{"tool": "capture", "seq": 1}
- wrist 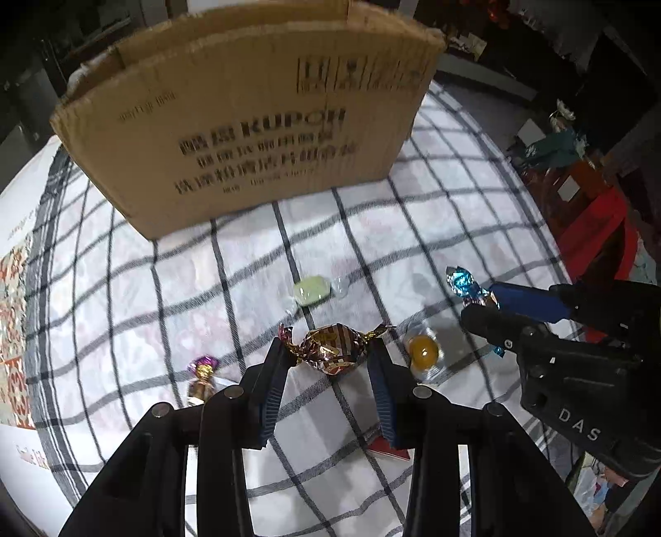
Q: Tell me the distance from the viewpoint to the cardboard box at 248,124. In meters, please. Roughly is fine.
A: I'd say 0.12 metres.
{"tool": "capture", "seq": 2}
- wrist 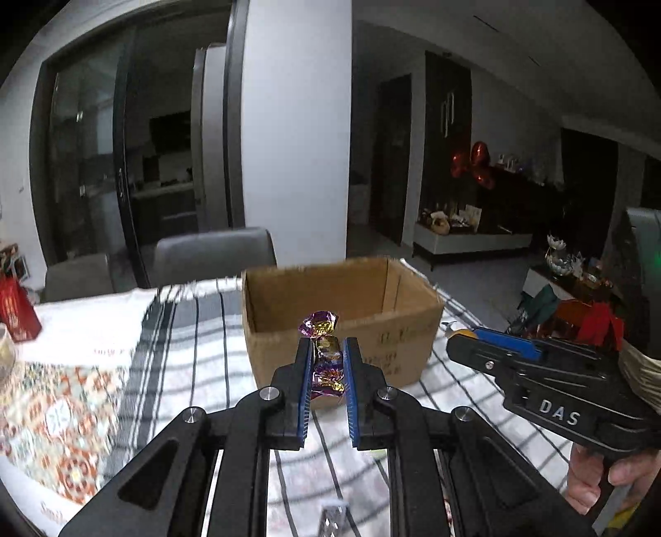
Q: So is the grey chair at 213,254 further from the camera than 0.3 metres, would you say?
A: Yep
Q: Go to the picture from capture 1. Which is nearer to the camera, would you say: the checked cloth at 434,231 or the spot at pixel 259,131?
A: That's the spot at pixel 259,131.
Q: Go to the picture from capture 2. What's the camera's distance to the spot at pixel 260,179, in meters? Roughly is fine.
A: Around 1.24 metres.
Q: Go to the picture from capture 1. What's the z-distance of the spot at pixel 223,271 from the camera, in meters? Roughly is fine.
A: 0.19 metres.
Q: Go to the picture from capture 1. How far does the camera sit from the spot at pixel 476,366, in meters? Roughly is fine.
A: 0.19 metres, roughly.
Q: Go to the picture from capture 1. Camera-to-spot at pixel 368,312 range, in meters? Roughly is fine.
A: 0.19 metres from the camera.
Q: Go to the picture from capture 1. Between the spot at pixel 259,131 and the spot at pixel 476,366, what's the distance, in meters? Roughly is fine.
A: Around 0.25 metres, point to point.
